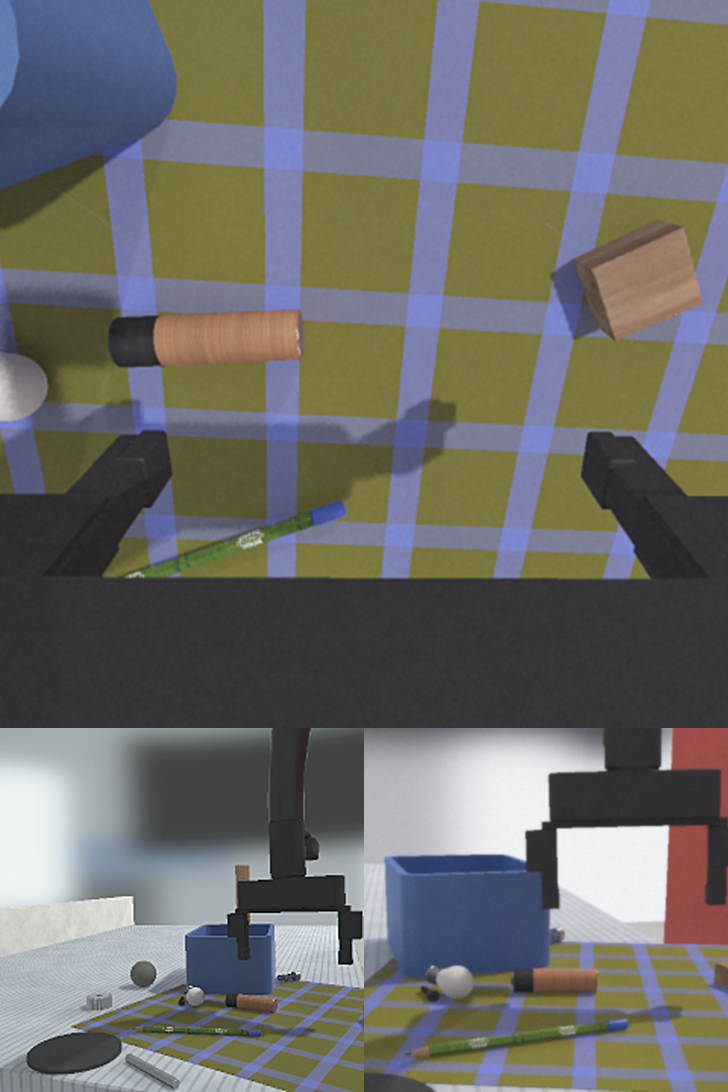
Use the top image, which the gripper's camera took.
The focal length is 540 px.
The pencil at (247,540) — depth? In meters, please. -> 0.234
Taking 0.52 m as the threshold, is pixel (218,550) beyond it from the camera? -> no
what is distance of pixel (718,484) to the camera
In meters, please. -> 0.233
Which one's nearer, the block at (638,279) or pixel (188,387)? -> block at (638,279)
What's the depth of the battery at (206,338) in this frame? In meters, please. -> 0.186
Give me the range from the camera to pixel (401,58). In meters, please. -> 0.169
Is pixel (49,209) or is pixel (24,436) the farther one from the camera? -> pixel (24,436)
